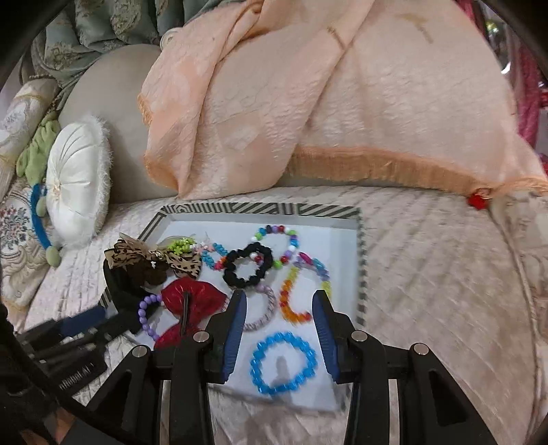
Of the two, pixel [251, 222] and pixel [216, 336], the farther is pixel [251, 222].
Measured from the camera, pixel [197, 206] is 32.4 centimeters away.
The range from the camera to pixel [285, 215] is 28.7 centimeters.
